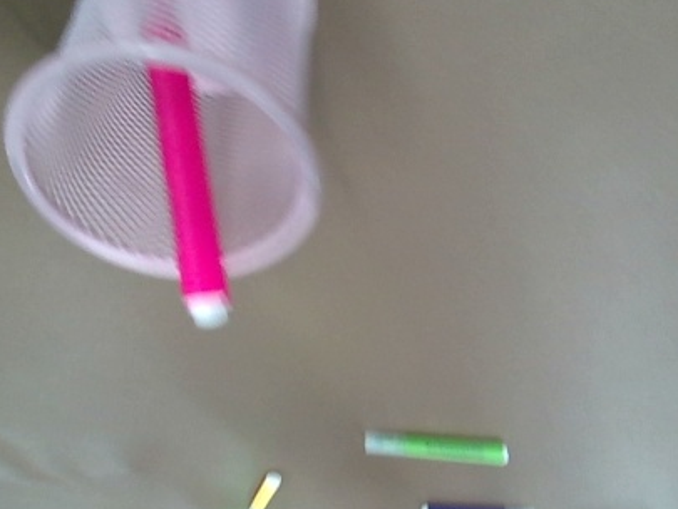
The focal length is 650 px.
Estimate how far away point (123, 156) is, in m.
0.235
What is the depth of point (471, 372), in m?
0.472
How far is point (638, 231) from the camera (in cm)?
34.2
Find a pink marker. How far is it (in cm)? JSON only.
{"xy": [188, 200], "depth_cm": 20.8}
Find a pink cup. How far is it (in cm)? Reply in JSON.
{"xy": [258, 99], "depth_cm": 16.4}
